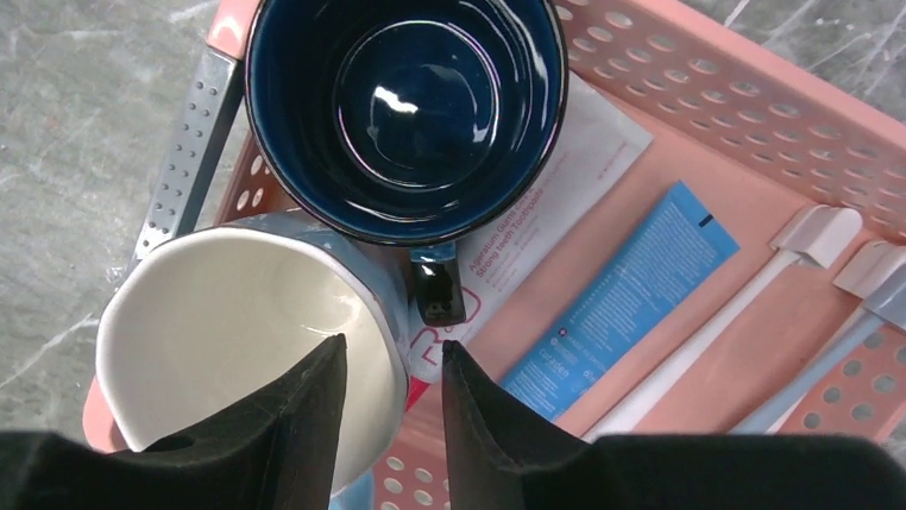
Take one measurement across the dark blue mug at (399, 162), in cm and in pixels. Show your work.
True span ≈ 7.9 cm
Edges: (268, 162), (543, 162)
Span in the image = 543 − 268 = 275 px
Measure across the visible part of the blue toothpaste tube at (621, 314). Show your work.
True span ≈ 3.3 cm
Edges: (591, 282), (642, 337)
Span in the image = √((642 − 591)² + (337 − 282)²) = 75 px
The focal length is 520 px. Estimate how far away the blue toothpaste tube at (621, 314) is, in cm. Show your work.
Depth = focal length × true span / span in the image = 520 × 3.3 / 75 = 22.9 cm
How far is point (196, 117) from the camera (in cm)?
14.9
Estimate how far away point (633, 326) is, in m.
0.23
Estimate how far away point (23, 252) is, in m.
0.24
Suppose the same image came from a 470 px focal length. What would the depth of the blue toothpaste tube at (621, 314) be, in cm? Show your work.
Depth = focal length × true span / span in the image = 470 × 3.3 / 75 = 20.7 cm
